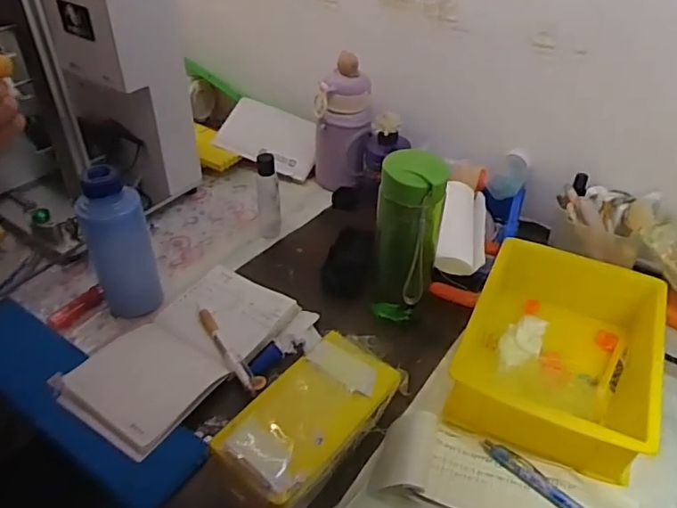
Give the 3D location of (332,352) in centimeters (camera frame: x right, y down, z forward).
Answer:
(-0.5, 8.8, 49.5)

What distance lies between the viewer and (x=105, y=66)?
696mm

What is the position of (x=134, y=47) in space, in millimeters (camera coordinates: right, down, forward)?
(-256, -259, 699)

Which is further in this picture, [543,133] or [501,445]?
[543,133]

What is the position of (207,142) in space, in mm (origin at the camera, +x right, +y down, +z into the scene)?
(-221, -190, 944)

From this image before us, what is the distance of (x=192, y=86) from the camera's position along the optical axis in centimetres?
102.3

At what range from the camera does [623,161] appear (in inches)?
28.61

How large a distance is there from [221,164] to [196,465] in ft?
1.735

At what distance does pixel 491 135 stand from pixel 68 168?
22.33 inches

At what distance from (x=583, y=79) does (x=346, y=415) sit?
0.539 meters

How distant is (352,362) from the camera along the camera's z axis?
48.8cm

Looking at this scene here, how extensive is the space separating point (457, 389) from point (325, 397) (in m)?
0.154

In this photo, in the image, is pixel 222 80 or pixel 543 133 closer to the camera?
pixel 543 133

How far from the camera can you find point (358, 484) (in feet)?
1.629

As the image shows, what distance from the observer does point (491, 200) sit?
76.5 centimetres

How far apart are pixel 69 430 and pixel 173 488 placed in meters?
0.146

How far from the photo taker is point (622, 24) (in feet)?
2.219

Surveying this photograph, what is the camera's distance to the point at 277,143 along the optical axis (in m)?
0.928

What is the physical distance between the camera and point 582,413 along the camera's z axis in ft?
1.788

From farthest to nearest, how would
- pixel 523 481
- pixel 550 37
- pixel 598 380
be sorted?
pixel 550 37 > pixel 598 380 > pixel 523 481

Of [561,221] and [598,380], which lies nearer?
[598,380]

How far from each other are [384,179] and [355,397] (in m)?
0.219

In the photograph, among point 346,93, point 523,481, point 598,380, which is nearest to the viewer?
point 523,481
